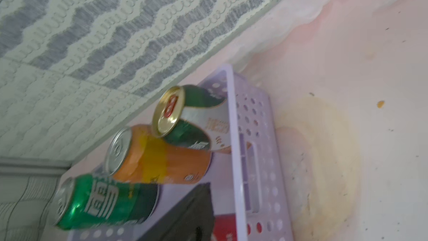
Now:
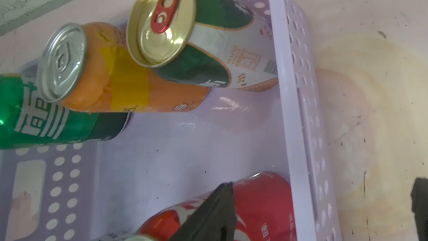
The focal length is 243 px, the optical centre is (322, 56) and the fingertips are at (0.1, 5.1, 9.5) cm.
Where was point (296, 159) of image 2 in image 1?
[237, 177]
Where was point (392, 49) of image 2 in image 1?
[318, 102]
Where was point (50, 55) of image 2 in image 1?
[112, 148]
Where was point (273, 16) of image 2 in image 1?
[228, 95]
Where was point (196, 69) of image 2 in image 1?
[185, 134]
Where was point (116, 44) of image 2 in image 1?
[147, 134]
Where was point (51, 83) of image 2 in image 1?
[110, 165]
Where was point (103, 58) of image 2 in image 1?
[139, 142]
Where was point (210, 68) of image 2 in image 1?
[194, 133]
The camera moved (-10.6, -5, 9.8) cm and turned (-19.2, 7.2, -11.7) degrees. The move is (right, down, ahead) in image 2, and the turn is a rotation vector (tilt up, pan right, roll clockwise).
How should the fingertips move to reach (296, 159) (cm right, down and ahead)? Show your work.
In image 1: (237, 177)
Lens distortion: small
Without the rotation = (237, 177) rotated by (19.2, -7.2, 11.7) degrees = (196, 70)
Disparity in x = 196 - 296 = -100 px
Pixels from centre = 196 - 322 = -126 px
Depth = (focal length * move right - pixels from centre * move ahead) / disparity = (243 * (-10.6) - (-126) * 9.8) / (-100) = (-2575.8 - (-1234.8)) / (-100) = -1341 / (-100) = 13.4 cm
Right of the camera: about -1.4 cm
Down from the camera: about 5.4 cm
From the fingertips = (right, down, depth) - fingertips = (-1.4, 5.4, 13.4) - (0.1, 5.1, 9.5) = (-1.5, 0.3, 3.9) cm
Would closing now pinch that exact spot? no
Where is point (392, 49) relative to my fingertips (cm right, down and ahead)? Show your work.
In image 1: (318, 102)
Lens distortion: small
Without the rotation = (318, 102) rotated by (19.2, -7.2, 11.7) degrees = (286, 15)
Disparity in x = 286 - 392 = -106 px
Pixels from centre = 286 - 322 = -36 px
Depth = (focal length * move right - pixels from centre * move ahead) / disparity = (243 * (-10.6) - (-36) * 9.8) / (-106) = (-2575.8 - (-352.8)) / (-106) = -2223 / (-106) = 21.0 cm
Right of the camera = (x - centre x) * depth / focal length = (392 - 322) * 21.0 / 243 = 6.0 cm
Down from the camera = (y - centre y) * depth / focal length = (49 - 56) * 21.0 / 243 = -0.6 cm
From the fingertips = (right, down, depth) - fingertips = (6.0, -0.6, 21.0) - (0.1, 5.1, 9.5) = (5.9, -5.7, 11.5) cm
Would closing now pinch that exact spot? no
